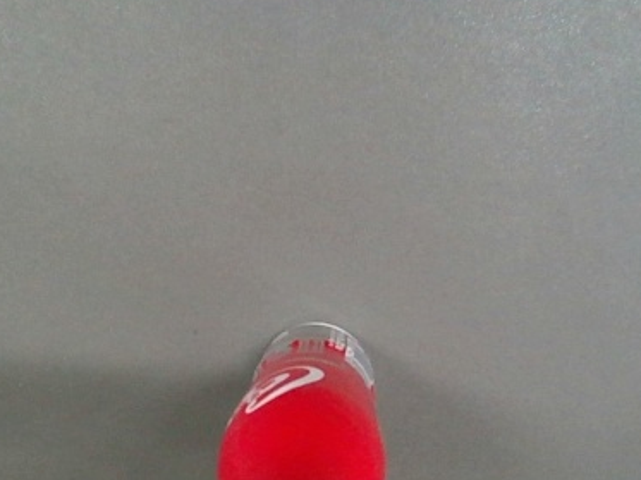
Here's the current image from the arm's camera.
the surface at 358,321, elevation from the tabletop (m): 0.00
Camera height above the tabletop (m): 0.30
